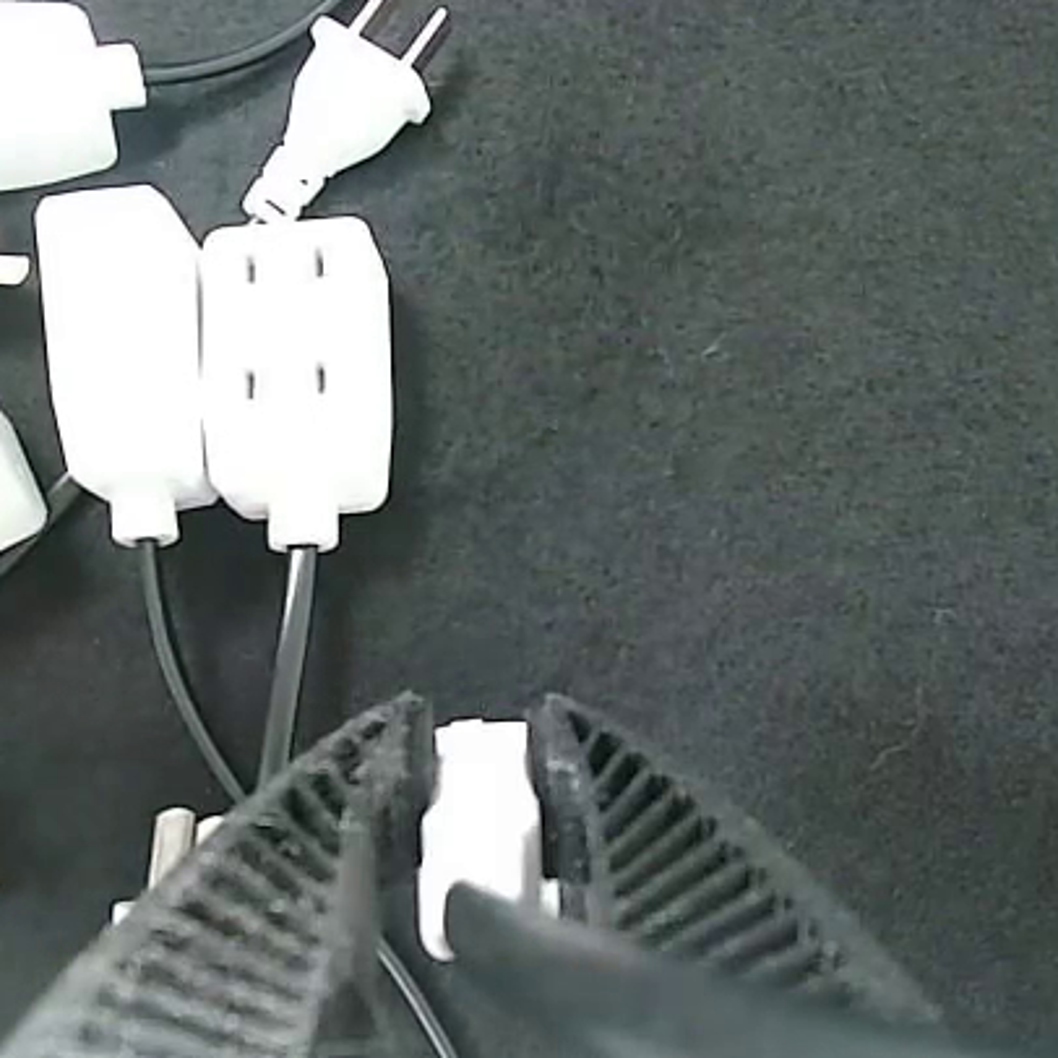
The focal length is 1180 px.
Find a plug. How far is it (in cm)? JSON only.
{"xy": [355, 100], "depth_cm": 22.3}
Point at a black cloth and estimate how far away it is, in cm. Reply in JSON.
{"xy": [905, 355], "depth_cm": 21.2}
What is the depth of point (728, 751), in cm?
19.6
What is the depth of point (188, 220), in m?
0.228
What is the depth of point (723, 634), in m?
0.201
